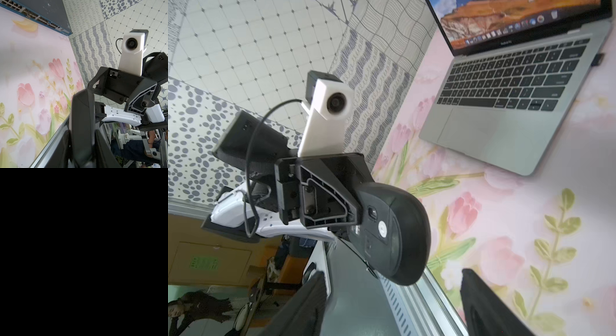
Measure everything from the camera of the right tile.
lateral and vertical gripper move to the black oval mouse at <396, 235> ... Right 2 mm; up 1 mm.
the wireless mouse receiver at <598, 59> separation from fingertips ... 362 mm.
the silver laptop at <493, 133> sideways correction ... Right 177 mm.
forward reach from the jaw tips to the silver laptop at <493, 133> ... 277 mm.
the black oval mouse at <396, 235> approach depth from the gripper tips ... 28 mm.
